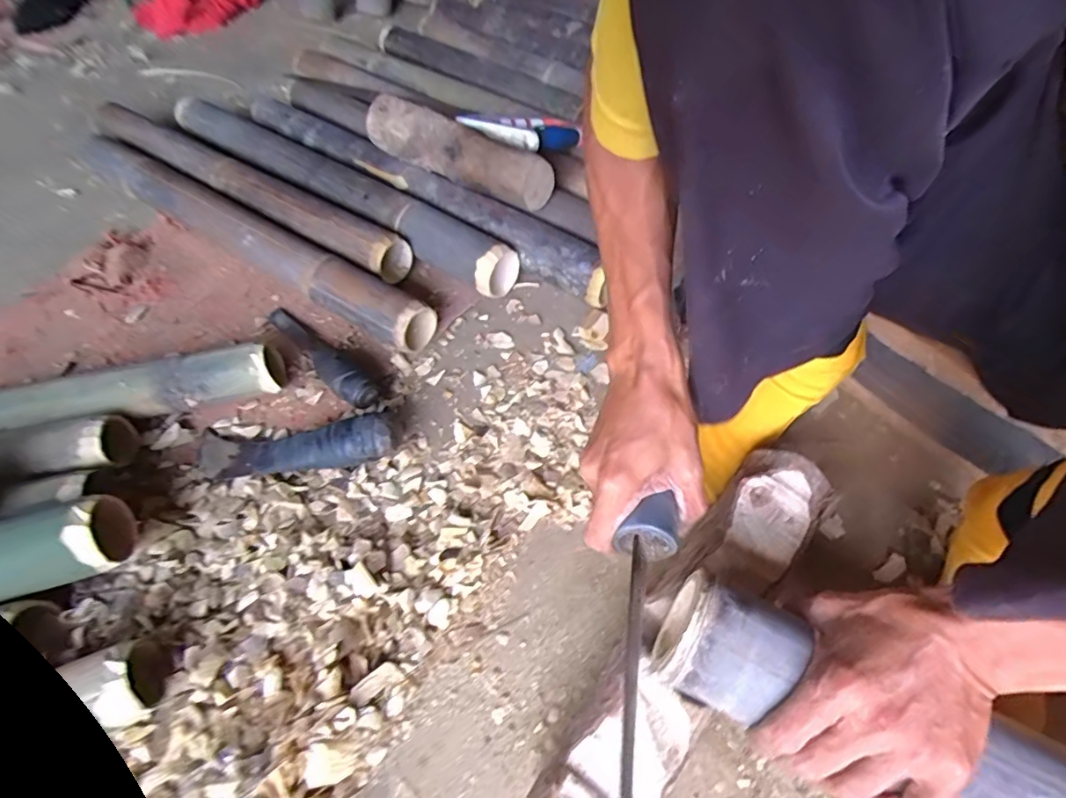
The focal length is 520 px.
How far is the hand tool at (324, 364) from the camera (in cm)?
56.4
